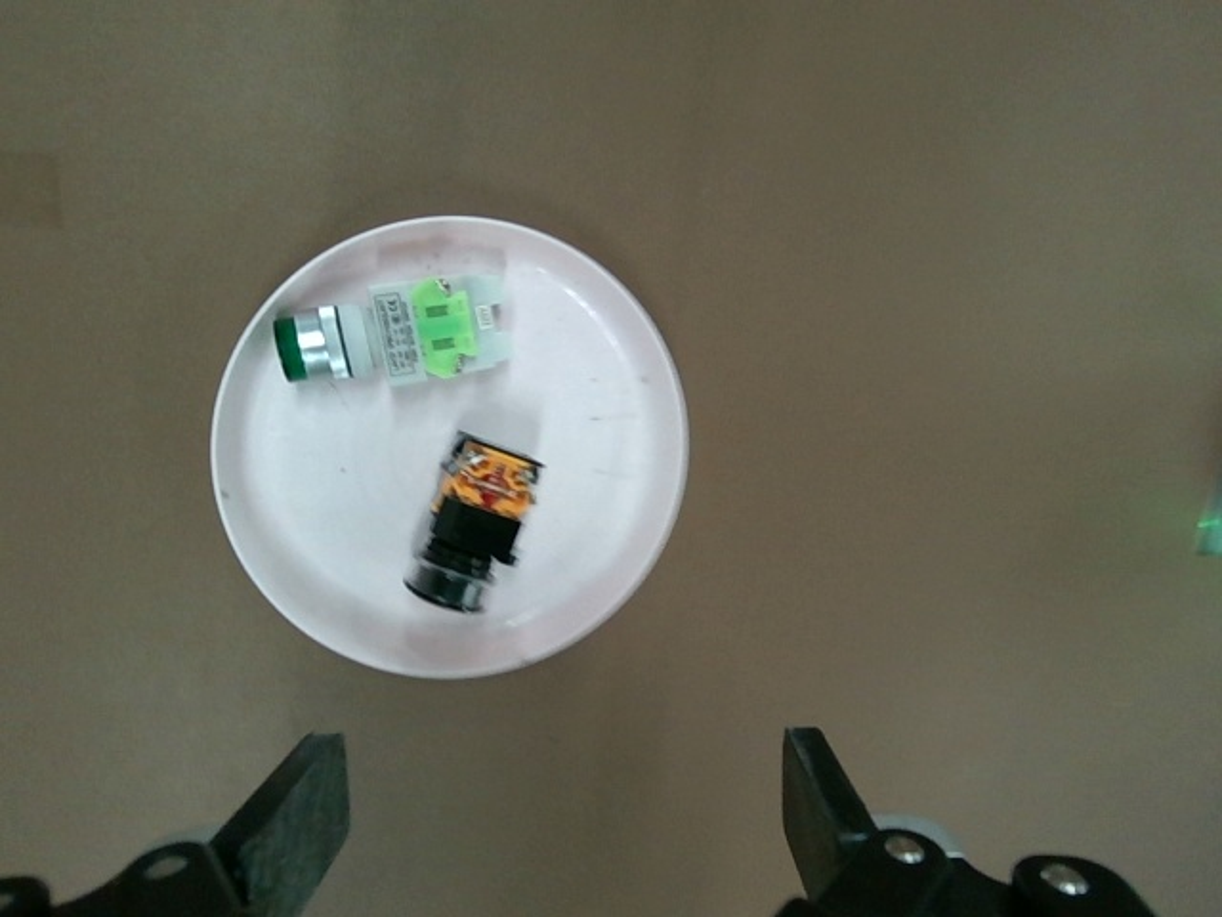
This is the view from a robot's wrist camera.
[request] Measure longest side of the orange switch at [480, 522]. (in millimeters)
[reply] 68 millimeters
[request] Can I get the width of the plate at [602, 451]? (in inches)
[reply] 7.3 inches
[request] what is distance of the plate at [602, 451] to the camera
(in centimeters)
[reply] 32.7 centimeters
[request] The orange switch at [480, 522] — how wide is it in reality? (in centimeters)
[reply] 3.4 centimeters
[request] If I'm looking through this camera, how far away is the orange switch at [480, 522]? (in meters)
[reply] 0.287 meters
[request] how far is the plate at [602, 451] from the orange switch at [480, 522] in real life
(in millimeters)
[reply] 68 millimeters
